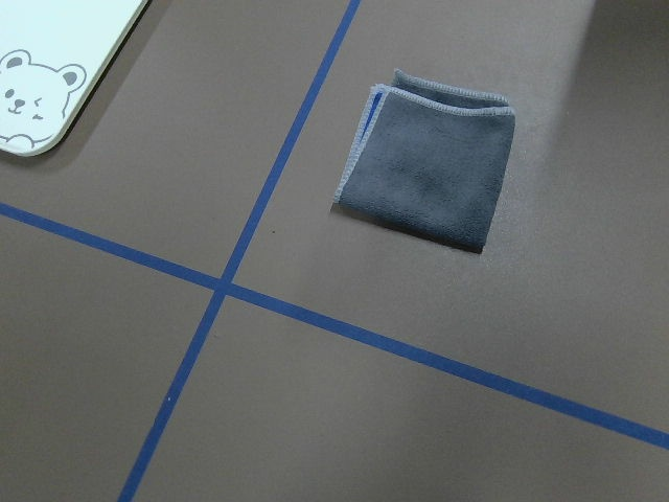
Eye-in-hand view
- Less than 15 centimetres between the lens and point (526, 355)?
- no
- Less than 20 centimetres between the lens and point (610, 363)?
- no
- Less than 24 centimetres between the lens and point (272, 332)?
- no
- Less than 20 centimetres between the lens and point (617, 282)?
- no
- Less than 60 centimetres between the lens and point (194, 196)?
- yes
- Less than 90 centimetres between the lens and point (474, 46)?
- yes
